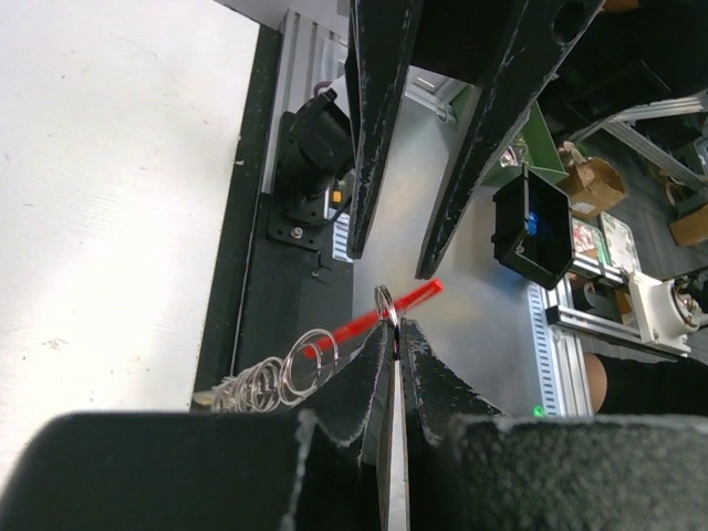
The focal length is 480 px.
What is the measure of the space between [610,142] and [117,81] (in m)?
3.472

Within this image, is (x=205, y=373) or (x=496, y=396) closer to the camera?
(x=205, y=373)

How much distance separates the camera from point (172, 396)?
17.99 inches

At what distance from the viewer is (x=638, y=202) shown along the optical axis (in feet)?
10.762

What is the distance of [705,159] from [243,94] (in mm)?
4006

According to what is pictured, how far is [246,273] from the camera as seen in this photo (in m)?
0.547

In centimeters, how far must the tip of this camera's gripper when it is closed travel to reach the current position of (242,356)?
38.3

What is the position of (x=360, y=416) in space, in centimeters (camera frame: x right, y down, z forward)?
(0.1, 2.4, 7.5)

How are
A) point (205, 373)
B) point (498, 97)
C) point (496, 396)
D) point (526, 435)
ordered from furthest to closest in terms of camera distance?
point (496, 396) > point (205, 373) > point (498, 97) > point (526, 435)

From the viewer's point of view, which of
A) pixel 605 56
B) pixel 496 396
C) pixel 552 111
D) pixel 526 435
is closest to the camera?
pixel 526 435

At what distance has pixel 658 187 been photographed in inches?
142.05

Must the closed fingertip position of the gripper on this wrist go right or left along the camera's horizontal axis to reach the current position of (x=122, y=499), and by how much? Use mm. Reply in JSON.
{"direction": "left", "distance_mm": 29}

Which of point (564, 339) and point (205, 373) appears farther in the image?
point (564, 339)

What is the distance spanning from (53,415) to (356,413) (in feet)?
1.385

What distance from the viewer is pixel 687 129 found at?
126.56 inches

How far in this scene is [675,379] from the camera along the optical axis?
94.5cm

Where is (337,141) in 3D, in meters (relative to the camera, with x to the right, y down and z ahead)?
(-0.016, -0.131, 0.512)

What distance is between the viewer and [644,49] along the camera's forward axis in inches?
59.38

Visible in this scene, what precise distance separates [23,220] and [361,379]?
47.1cm

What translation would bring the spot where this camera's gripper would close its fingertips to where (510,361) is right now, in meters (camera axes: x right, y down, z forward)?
(0.221, 0.124, 0.551)

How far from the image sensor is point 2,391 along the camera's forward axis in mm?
400

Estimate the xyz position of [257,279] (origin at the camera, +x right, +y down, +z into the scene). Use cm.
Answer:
(-10.5, 1.5, 54.5)

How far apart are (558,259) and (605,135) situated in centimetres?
295.9

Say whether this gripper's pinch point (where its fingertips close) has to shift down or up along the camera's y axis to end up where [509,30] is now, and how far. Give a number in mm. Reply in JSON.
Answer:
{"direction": "up", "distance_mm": 82}

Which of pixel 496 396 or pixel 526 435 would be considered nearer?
pixel 526 435

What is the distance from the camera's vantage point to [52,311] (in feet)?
1.440

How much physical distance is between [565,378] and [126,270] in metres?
0.647
